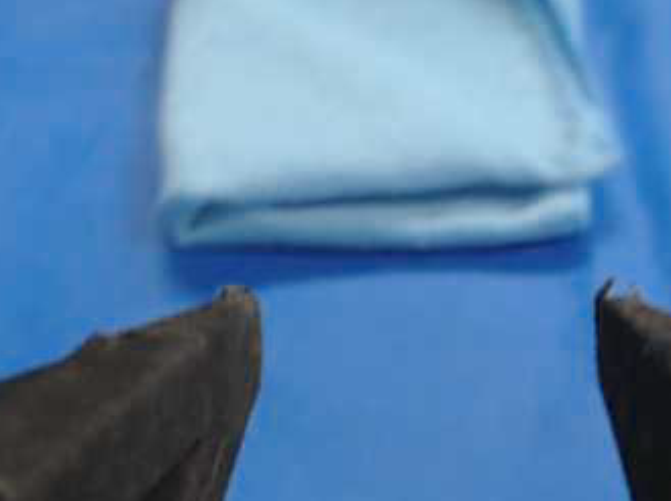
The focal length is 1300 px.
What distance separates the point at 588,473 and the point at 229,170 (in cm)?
15.0

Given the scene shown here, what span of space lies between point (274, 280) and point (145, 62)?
12.5 cm

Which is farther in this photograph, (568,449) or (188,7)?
(188,7)

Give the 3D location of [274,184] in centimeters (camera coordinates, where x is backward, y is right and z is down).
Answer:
(-41.3, -1.9, -2.1)

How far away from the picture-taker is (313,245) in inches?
16.25

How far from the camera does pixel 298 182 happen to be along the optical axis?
0.414 metres

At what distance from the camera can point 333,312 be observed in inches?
15.69

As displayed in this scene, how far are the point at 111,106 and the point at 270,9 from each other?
70 mm

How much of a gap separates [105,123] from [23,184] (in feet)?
0.125

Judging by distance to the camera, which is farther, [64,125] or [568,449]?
[64,125]

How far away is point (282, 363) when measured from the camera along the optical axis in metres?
0.387

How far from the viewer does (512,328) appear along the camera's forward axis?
0.388m

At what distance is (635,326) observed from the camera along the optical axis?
13.5 centimetres

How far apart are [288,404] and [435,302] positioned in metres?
0.057

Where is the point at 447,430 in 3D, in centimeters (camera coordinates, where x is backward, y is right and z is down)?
(-36.5, 3.2, 5.1)

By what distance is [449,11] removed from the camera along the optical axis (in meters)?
0.483

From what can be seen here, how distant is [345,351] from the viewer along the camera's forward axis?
38.8cm

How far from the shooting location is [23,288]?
16.35 inches

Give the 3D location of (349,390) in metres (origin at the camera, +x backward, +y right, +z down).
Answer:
(-0.378, 0.004, 0.041)

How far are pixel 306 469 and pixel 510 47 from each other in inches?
7.22
